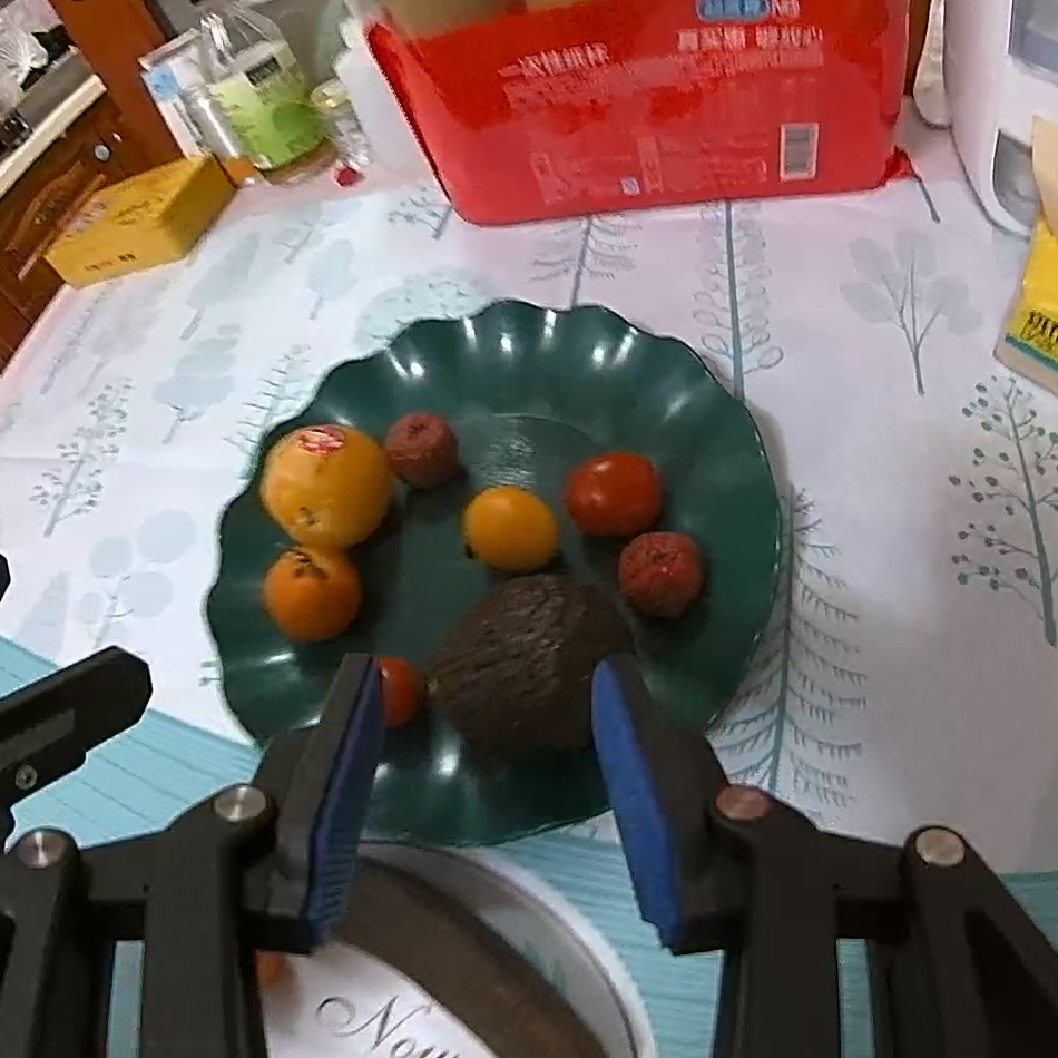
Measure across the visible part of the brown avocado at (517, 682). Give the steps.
Physical span ≈ 6.1 cm
Edges: (488, 751), (563, 578)
Span in pixels = √((563 - 488)² + (751 - 578)²) = 189 px
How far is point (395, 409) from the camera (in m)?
0.331
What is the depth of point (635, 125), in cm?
31.6
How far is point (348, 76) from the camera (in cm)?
40.7
